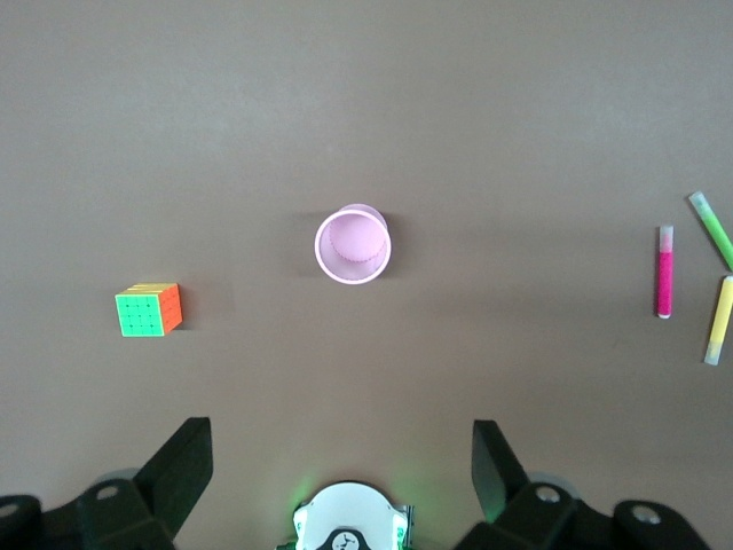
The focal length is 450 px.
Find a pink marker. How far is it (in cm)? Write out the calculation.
Pixel: (665, 232)
Opposite edges: (664, 318), (667, 226)
Size in the image = √((667 - 664)² + (318 - 226)²) = 92 px
True size ≈ 13.0 cm
Depth = focal length × true size / size in the image = 450 × 13.0 / 92 = 63.6 cm
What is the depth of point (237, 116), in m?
0.592
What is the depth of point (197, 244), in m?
0.638
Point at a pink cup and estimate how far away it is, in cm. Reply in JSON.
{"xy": [352, 240], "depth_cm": 61.2}
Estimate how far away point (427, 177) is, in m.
0.601
